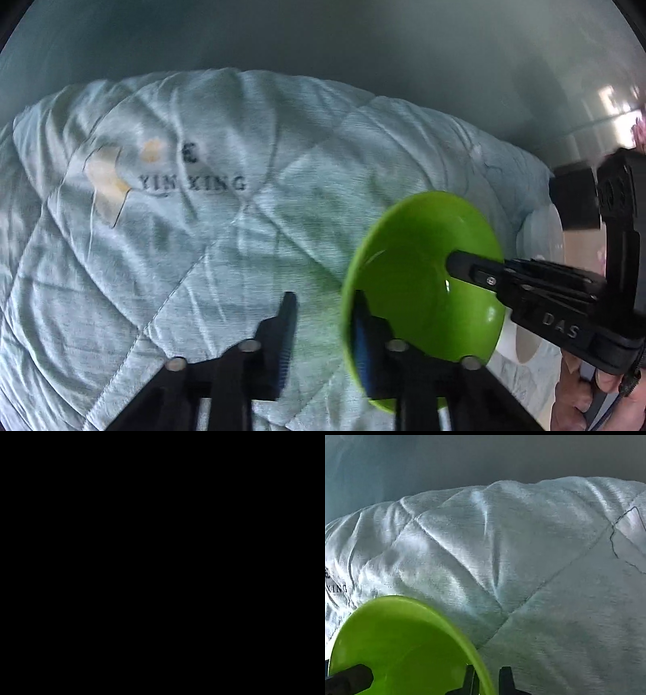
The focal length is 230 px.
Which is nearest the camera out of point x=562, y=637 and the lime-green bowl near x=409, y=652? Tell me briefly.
Pretty sure it's point x=562, y=637.
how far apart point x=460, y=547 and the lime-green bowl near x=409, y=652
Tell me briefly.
Somewhere around 8.5 cm.
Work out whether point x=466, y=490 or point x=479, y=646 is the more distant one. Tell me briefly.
Point x=466, y=490 is the more distant one.
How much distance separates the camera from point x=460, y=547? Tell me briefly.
About 15.8 cm from the camera.
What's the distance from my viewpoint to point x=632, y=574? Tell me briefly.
Somewhere near 12.5 cm.
